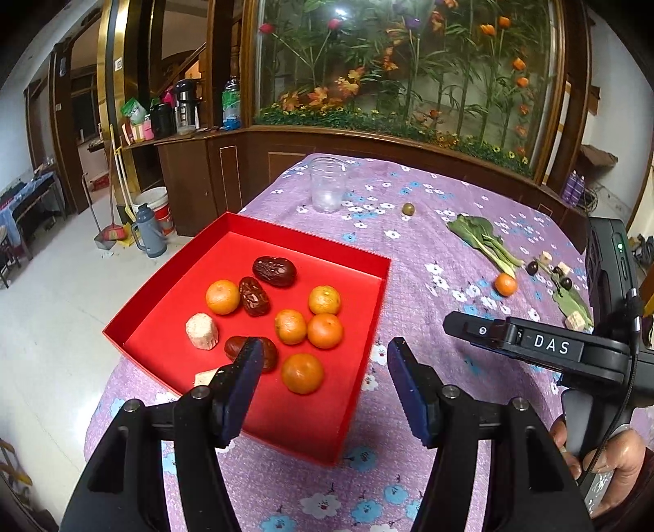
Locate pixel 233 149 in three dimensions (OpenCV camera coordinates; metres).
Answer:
(-0.545, -0.740, 1.277)

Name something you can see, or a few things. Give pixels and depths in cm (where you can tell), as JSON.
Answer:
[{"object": "red tray", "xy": [356, 368]}, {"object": "leafy greens", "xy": [484, 240], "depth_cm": 41.1}, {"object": "clear plastic jar", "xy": [327, 184]}, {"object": "small green fruit", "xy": [408, 210], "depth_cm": 45.0}]

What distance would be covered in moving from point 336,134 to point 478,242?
1.075m

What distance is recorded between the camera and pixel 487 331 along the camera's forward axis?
0.454 feet

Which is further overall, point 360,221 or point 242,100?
point 242,100

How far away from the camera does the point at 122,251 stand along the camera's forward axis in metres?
1.483

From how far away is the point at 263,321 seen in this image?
9.72 inches

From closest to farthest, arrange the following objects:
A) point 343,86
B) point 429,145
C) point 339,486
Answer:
point 339,486 < point 343,86 < point 429,145

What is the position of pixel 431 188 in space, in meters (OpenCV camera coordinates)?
(0.275, -0.230, 0.591)

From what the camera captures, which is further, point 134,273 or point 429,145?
point 134,273

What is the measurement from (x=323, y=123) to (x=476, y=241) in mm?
1152

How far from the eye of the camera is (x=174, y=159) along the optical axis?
4.072 feet

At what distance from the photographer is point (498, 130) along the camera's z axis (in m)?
1.036

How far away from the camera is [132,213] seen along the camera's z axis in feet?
4.956

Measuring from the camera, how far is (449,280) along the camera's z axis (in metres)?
0.324

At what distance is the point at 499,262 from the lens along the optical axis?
1.142ft

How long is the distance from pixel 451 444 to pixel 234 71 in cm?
170.9

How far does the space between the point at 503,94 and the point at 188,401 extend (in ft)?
5.633
